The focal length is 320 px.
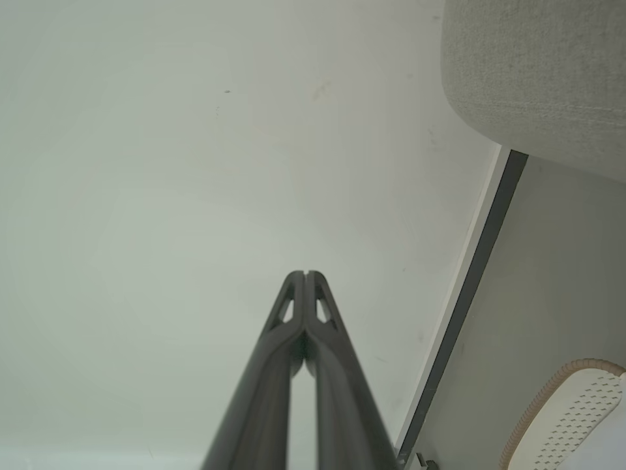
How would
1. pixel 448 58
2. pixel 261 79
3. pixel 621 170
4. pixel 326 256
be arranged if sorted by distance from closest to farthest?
1. pixel 621 170
2. pixel 448 58
3. pixel 261 79
4. pixel 326 256

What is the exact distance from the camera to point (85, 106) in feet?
1.860

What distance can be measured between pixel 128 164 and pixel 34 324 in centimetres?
47.9

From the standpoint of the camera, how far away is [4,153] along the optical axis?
580mm

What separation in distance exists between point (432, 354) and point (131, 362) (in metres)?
0.785

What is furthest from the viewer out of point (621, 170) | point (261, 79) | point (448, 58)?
point (261, 79)

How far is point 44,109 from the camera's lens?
22.17 inches

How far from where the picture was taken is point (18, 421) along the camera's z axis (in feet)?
2.687

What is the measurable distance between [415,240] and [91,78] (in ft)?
2.256

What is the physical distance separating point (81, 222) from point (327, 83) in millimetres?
560

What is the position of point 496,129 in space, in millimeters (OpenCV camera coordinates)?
(172, -99, 304)

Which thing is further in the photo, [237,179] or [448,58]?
[237,179]

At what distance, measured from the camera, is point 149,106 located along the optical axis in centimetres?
57.5

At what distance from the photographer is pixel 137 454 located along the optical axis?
0.901 meters

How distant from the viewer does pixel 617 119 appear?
0.173 meters

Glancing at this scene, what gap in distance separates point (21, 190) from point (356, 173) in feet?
2.180

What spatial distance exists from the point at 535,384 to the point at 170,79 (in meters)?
0.873

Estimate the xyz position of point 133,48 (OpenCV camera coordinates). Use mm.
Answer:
(-303, -314, 542)

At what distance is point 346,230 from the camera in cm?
68.2

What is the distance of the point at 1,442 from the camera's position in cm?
84.7

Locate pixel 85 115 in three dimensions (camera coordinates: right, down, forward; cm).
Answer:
(-41.1, -21.7, 57.2)

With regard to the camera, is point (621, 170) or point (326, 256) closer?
point (621, 170)
